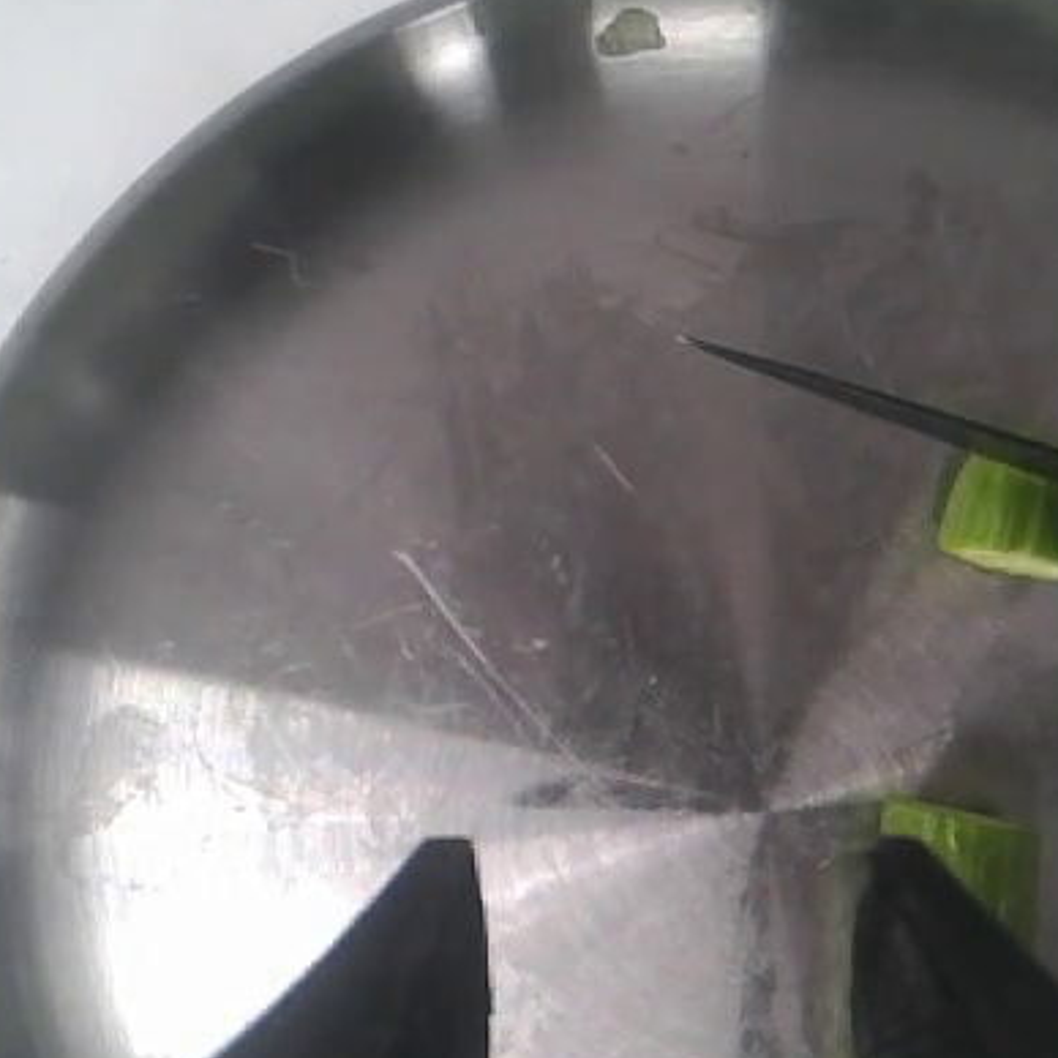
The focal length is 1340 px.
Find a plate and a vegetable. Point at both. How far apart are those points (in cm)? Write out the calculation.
Plate: pixel (347, 530), depth ≈ 20.5 cm
Vegetable: pixel (1007, 522), depth ≈ 19.7 cm
Difference across the image ≈ 9.9 cm
Depth difference = 20.5 − 19.7 = 0.8 cm
Total distance = √(difference across the image² + depth difference²) = √(9.9² + 0.8²) = 9.9 cm
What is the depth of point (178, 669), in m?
0.202
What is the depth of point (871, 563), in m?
0.206
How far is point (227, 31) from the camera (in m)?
0.219
